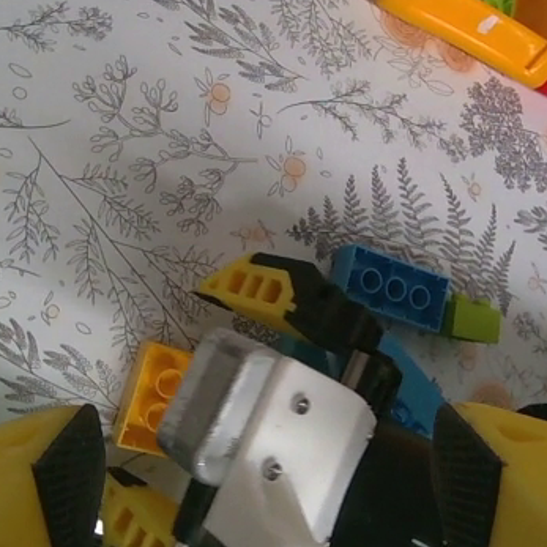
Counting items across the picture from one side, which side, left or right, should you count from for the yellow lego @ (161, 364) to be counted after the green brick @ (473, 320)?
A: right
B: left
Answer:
A
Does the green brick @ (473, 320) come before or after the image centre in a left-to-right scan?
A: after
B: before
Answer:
A
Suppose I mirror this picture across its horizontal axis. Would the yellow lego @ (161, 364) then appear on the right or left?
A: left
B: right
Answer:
A
